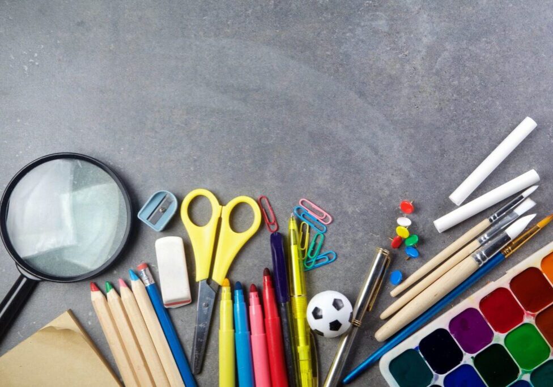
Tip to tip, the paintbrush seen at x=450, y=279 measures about 13.7 cm.
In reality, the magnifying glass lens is 8.6 cm wide.
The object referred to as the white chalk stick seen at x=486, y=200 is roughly 8.0 cm long.
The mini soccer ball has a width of 3.1 cm.
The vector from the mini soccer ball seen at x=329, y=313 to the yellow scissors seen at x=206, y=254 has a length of 9.8 cm.
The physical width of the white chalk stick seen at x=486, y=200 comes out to 1.0 cm.
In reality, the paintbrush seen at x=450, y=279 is 1.0 cm wide.
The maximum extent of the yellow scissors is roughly 12.6 cm.
